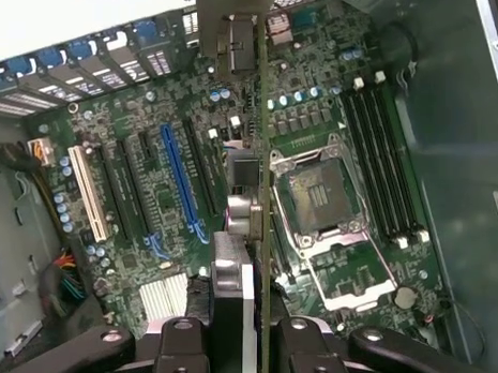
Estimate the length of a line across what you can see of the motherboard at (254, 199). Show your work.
Physical size ≈ 30.8 cm
Edge pixels: (83, 259), (405, 148)
Size in pixels = √((405 − 83)² + (259 − 148)²) = 341 px
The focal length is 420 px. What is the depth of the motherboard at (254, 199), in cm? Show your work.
Depth = focal length × physical size / size in pixels = 420 × 30.8 / 341 = 37.9 cm
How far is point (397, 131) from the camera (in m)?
0.38
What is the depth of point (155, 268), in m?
0.38
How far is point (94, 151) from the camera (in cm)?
37.1
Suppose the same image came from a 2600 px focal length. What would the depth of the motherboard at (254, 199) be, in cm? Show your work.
Depth = focal length × physical size / size in pixels = 2600 × 30.8 / 341 = 234.8 cm
